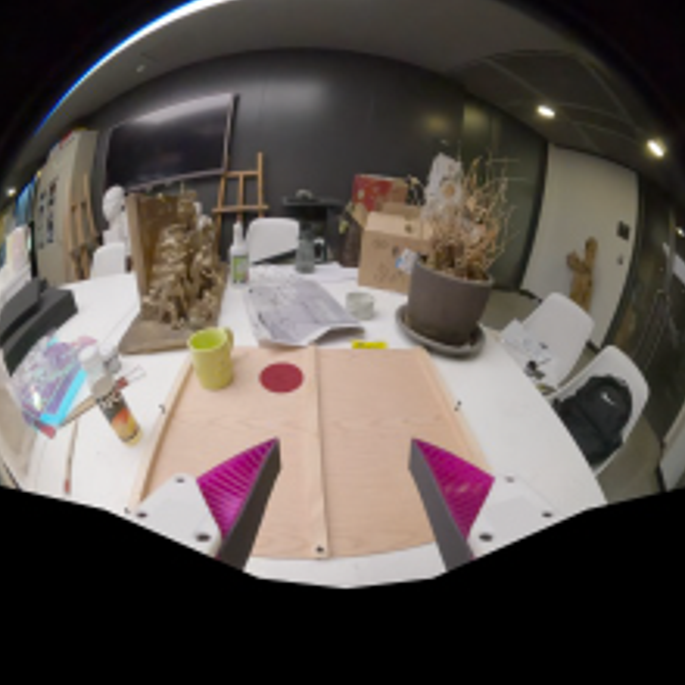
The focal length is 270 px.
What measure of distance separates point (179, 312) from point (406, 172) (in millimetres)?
2482

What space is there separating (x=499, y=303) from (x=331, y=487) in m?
3.354

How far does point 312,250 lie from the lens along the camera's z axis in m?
1.011

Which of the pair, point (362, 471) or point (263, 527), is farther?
point (362, 471)

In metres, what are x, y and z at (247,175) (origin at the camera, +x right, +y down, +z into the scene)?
(-0.858, -1.488, 1.991)

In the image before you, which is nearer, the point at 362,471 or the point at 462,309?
the point at 362,471

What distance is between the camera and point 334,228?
7.631 feet

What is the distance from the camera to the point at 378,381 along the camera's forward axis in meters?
0.560

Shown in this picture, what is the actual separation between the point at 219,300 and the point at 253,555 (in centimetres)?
69.7

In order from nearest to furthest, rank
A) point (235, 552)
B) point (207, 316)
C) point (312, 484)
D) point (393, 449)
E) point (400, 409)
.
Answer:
point (235, 552) → point (312, 484) → point (393, 449) → point (400, 409) → point (207, 316)

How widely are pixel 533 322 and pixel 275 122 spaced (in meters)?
2.546

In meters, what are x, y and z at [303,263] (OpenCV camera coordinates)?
(-0.152, -0.309, 1.024)

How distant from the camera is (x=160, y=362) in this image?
0.530 meters

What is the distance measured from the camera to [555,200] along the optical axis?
2.515 m

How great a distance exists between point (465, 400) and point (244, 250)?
790mm

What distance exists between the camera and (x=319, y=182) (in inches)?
84.97

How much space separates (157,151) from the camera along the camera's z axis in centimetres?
153.2

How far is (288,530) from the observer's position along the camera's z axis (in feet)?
0.945

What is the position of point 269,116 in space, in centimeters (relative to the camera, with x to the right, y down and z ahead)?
(-66.7, -201.4, 170.9)

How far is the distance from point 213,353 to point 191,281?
0.395m

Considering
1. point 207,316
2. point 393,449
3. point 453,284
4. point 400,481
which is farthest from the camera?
point 207,316

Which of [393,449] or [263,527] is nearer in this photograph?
[263,527]

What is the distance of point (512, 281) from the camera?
10.981 feet
